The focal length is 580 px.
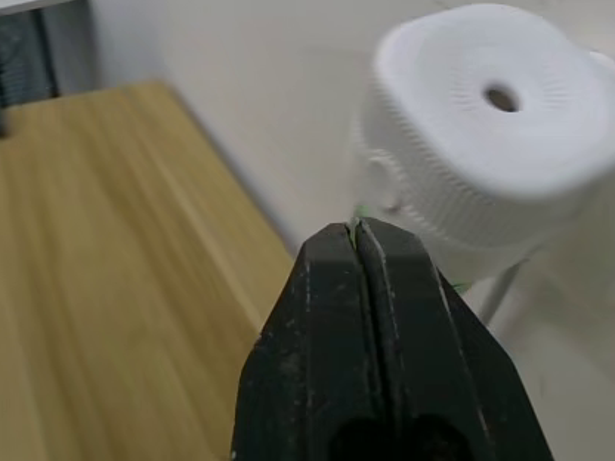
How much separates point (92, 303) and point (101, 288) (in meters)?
0.01

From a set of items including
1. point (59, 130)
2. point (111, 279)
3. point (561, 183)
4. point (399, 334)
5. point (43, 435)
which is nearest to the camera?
point (399, 334)

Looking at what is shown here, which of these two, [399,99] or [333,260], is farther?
[399,99]

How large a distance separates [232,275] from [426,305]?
382mm

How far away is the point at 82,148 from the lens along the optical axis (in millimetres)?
564

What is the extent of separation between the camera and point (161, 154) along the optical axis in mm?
554

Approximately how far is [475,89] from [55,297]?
382 mm

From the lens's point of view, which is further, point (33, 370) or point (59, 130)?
point (59, 130)

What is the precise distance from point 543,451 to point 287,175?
0.36 m

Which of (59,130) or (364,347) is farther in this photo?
(59,130)

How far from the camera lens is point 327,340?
0.218 ft

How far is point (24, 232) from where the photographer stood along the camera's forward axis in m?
0.48

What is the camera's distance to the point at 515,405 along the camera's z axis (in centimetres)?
6.4

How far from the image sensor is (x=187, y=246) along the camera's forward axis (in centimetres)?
46.9

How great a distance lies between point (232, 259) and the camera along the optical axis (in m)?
0.46

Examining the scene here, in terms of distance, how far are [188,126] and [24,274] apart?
20.8cm

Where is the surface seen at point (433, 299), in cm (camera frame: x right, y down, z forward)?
(1.6, 0.8, 7.3)

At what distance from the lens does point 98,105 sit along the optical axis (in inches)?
24.22

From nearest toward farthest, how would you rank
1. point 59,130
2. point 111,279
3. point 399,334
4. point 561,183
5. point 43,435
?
1. point 399,334
2. point 561,183
3. point 43,435
4. point 111,279
5. point 59,130

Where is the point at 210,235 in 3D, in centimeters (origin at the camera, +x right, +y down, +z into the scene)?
(-8.0, 0.4, 47.7)

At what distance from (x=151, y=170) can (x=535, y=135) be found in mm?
459

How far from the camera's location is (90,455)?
1.139ft

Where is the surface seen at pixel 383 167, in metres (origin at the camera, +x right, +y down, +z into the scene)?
(0.017, -0.014, 0.129)
